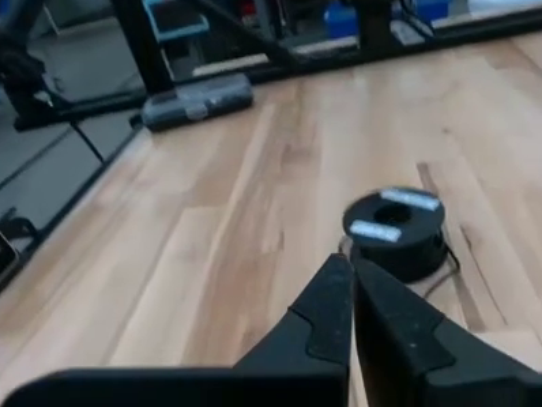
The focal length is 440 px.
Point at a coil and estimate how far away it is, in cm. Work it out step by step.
Position in the image: (395, 236)
Edges: (352, 247), (442, 225)
Span in pixels = sqrt((442 - 352)^2 + (247 - 225)^2) = 93 px
True span: about 5.7 cm
Distance from the camera = focal length * true span / span in pixels = 440 * 5.7 / 93 = 27.0 cm
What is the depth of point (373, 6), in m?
0.640
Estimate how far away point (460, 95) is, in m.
0.509
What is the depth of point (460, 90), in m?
0.521
